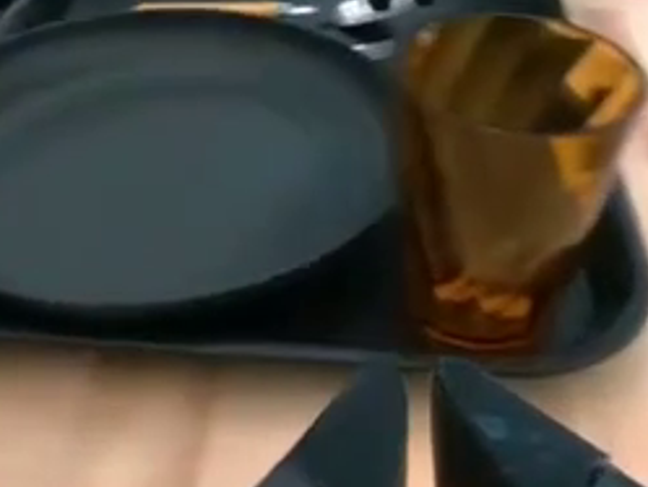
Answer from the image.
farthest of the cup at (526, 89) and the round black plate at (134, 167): the round black plate
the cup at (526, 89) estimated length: 13cm
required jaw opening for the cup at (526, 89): 8cm
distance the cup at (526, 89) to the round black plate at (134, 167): 21cm
